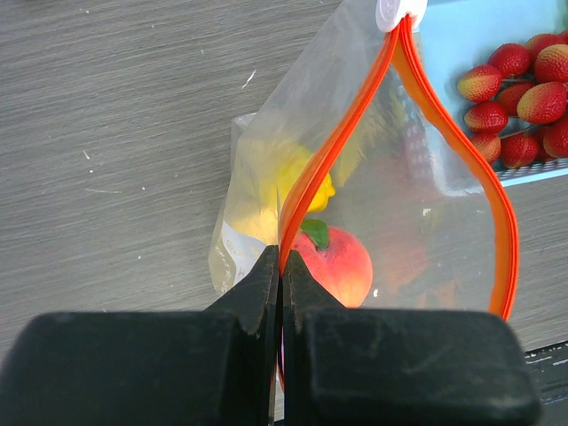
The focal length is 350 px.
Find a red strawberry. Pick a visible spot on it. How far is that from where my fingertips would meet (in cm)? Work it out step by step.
Where the fingertips would meet: at (278, 254), depth ≈ 14.9 cm
Red strawberry: at (485, 117), depth ≈ 35.8 cm
Ahead = object depth - fingertip depth = 35.8 - 14.9 = 20.9 cm
Right of the fingertips ≈ 21.2 cm
Down from the fingertips ≈ -11.8 cm
Distance = √(ahead² + right² + down²) = √(20.9² + 21.2² + (-11.8)²) = 32.0 cm
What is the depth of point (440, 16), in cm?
37.4
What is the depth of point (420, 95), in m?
0.123
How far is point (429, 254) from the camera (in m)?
0.392
